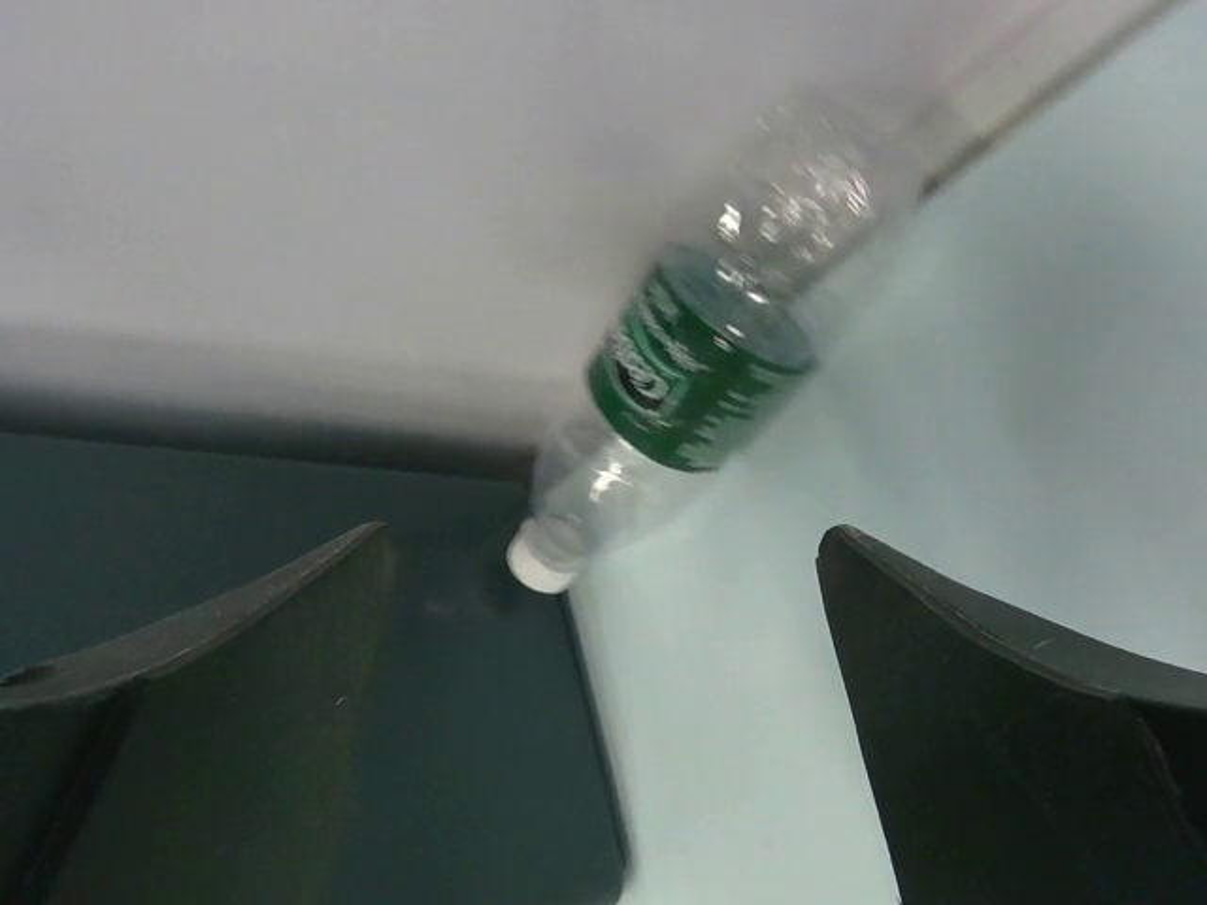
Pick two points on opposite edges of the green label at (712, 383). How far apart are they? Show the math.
Actual span ≈ 5.9 cm
Edges: (621, 318), (762, 419)
Span in the image = sqrt((762 - 621)^2 + (419 - 318)^2) = 173 px
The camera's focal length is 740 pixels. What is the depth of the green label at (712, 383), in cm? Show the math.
Depth = focal length * actual span / span in the image = 740 * 5.9 / 173 = 25.2 cm
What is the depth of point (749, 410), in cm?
24.9
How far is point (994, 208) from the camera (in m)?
0.222
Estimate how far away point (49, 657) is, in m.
0.226
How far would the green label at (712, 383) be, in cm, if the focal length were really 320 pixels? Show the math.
Depth = focal length * actual span / span in the image = 320 * 5.9 / 173 = 10.9 cm
